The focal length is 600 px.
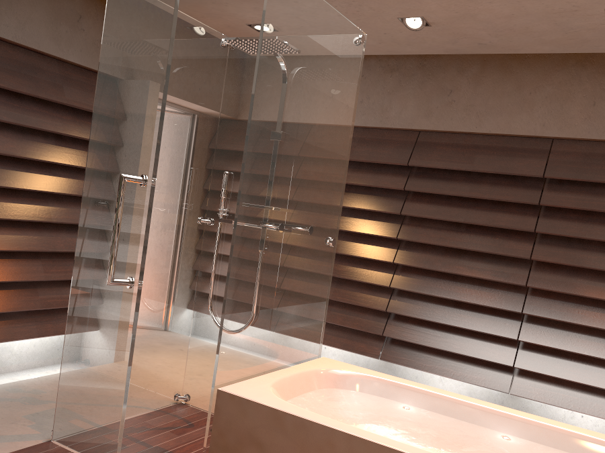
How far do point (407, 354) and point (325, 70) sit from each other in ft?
8.27

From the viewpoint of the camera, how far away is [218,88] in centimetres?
351

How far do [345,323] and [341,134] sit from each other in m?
2.15

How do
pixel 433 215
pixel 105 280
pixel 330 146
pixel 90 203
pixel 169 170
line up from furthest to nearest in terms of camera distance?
pixel 433 215 > pixel 169 170 > pixel 330 146 > pixel 90 203 > pixel 105 280

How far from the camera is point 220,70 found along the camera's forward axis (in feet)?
11.5

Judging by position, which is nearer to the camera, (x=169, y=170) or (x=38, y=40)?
(x=169, y=170)

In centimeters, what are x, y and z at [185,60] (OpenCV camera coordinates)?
(-63, -90, 324)

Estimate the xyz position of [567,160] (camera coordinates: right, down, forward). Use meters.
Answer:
(1.80, -0.45, 4.05)

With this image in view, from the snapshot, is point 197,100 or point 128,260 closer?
point 128,260

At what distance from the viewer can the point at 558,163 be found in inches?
160

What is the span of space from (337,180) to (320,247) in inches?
13.9

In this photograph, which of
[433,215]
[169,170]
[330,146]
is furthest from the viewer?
[433,215]

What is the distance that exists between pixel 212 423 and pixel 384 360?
2.41m

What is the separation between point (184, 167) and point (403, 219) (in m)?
1.96

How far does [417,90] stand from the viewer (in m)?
4.62

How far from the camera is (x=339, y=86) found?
9.60 feet

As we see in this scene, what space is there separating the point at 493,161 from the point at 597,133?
69cm

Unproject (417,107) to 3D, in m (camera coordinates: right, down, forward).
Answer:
(0.89, -0.92, 4.61)

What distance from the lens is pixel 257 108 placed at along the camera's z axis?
7.77 feet

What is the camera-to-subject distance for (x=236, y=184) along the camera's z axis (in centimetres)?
346

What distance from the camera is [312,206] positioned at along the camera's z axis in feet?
9.37

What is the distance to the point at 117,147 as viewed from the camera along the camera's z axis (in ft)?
7.95

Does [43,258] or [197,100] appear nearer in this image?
[197,100]
